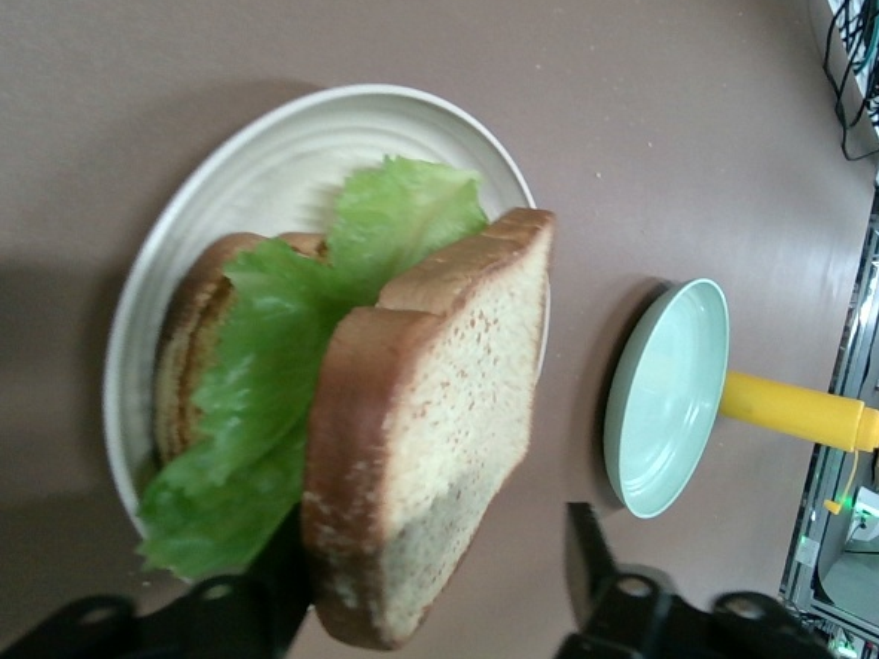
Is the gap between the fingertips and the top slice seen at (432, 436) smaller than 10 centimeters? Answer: yes
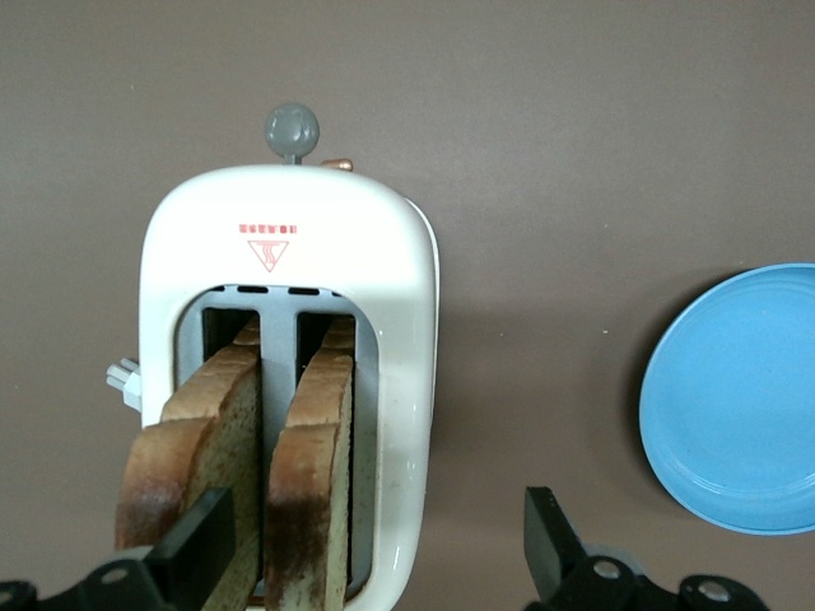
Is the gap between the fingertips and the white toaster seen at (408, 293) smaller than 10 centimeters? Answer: yes
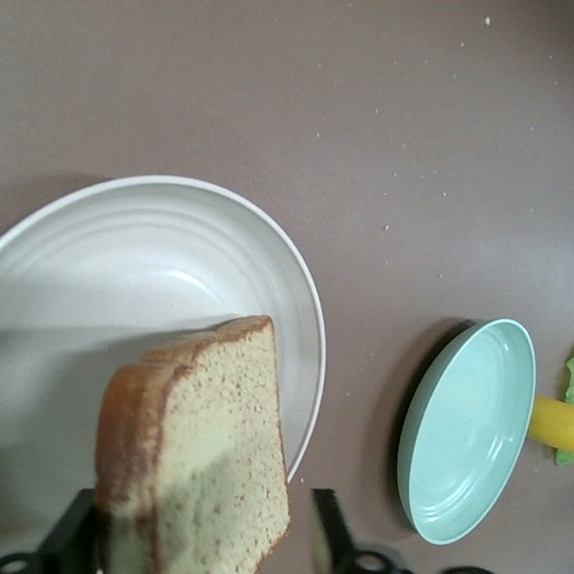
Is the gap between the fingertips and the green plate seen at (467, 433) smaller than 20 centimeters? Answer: no
